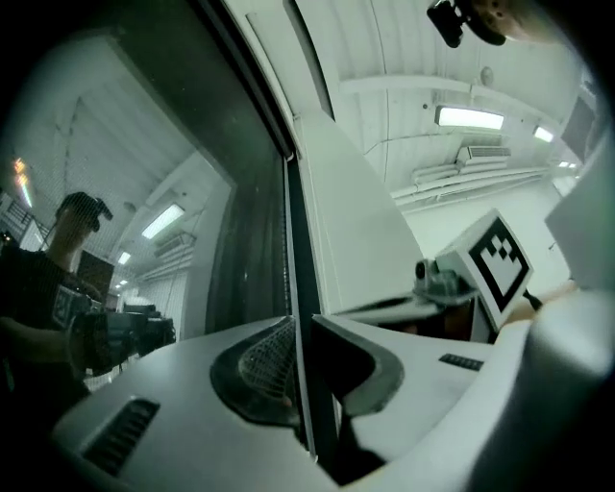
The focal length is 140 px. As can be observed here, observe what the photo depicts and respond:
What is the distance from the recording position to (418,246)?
11.10 inches

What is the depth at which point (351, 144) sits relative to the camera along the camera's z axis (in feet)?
1.677

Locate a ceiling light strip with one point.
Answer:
(468, 117)

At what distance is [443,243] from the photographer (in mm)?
1613

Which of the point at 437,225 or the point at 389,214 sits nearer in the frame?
the point at 389,214

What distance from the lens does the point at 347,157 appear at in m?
0.483

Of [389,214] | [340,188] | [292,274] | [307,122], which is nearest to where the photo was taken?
[292,274]

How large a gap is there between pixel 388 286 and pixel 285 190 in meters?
0.341

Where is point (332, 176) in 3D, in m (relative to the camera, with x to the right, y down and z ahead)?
(0.084, -0.232, 0.456)

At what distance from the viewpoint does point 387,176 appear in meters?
1.857

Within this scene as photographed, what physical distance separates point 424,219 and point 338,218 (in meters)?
2.236

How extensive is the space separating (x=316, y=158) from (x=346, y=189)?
23.2 centimetres

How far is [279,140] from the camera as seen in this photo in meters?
0.422

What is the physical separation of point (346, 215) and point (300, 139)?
558 mm

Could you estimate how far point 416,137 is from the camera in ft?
4.278

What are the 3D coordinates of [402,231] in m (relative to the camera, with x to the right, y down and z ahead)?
(0.225, -0.034, 0.309)

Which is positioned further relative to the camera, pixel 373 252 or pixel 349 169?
pixel 349 169

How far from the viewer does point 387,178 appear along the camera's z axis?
1.888 m
